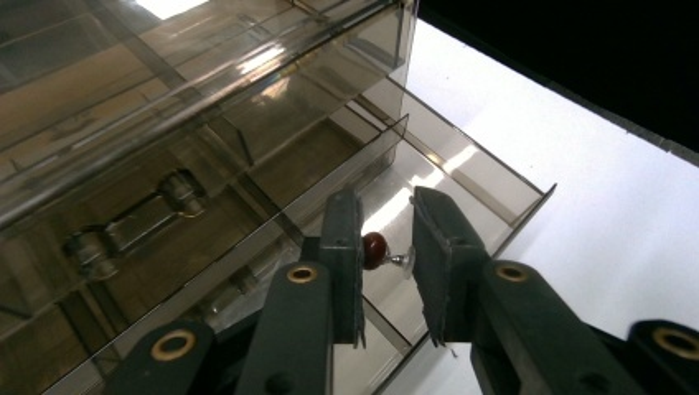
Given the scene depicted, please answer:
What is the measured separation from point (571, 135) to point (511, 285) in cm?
20.3

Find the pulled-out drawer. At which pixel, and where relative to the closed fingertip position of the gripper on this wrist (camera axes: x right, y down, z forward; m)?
[485,175], offset (0.045, -0.017, 0.032)

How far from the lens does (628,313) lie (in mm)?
167

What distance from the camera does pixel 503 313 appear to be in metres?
0.061

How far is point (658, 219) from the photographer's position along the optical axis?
0.636ft

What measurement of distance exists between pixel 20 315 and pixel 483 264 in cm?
11.2

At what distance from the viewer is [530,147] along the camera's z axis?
0.728 feet

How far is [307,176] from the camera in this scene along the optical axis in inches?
8.15

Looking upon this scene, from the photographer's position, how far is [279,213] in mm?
133

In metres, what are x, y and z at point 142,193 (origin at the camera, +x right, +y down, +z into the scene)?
(-0.054, -0.001, 0.093)

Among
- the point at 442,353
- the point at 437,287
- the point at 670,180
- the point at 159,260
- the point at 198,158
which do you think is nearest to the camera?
the point at 437,287

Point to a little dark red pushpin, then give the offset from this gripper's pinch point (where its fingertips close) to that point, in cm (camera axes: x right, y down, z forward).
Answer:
(376,247), offset (-0.3, 0.5, -2.2)

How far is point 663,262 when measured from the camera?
0.181 m

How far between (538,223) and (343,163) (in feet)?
0.384

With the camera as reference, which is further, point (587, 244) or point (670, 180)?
point (670, 180)

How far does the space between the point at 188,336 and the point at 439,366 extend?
0.125 meters

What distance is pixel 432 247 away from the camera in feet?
0.271

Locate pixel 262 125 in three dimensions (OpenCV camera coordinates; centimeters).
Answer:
(-2.7, -2.3, 11.2)
